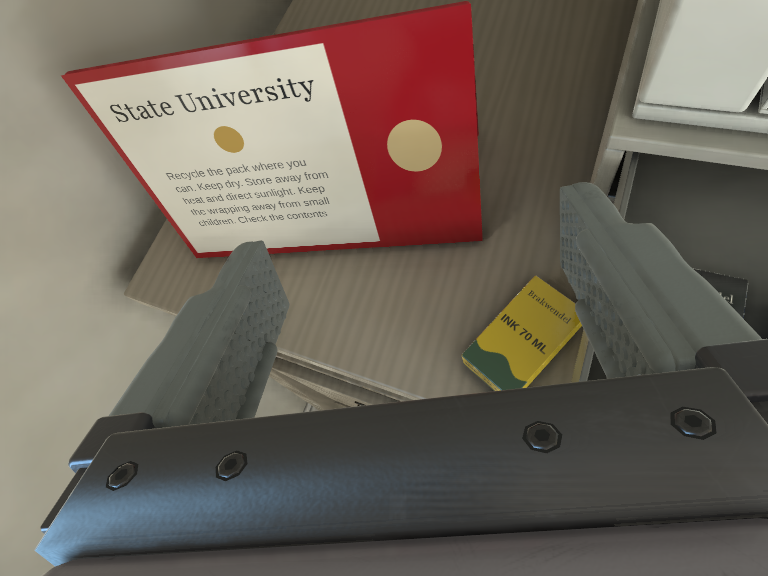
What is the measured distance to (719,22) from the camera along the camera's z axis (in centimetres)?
21.6

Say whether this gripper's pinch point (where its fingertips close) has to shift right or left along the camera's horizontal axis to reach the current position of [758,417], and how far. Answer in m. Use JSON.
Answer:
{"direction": "right", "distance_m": 0.036}

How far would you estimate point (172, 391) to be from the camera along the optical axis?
0.322ft

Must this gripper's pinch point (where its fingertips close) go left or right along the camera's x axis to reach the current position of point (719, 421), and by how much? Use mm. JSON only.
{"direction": "right", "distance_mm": 31}

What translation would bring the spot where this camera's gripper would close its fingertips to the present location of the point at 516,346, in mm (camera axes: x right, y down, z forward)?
(93, 57, 199)

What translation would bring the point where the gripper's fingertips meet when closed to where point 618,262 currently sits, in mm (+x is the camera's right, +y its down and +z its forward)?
(43, 7, -52)

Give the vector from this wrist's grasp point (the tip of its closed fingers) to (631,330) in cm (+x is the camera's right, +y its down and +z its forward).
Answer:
(3.8, 2.0, -6.6)

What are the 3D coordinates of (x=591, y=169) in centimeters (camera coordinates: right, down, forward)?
(19.5, -11.1, 42.9)

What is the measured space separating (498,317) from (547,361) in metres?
0.050

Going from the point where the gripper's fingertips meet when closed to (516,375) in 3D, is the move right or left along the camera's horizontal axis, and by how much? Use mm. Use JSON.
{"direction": "right", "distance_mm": 90}

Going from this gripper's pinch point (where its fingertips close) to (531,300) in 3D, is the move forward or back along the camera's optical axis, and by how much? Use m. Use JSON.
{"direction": "forward", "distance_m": 0.210}

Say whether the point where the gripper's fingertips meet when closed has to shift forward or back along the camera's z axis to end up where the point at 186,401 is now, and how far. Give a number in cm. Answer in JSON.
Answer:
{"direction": "back", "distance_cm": 5.7}

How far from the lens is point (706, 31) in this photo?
8.71 inches

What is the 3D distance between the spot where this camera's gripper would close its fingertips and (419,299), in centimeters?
26.6

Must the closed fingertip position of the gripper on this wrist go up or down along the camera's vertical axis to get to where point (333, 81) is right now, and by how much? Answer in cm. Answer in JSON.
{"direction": "up", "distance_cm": 13.2}

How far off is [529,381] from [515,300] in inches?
2.52

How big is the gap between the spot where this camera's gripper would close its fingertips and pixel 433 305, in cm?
26.3

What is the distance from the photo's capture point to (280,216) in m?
0.428

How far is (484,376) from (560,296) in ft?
0.286

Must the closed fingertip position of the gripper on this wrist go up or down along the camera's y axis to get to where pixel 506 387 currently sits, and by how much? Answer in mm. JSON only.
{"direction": "down", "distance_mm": 87}
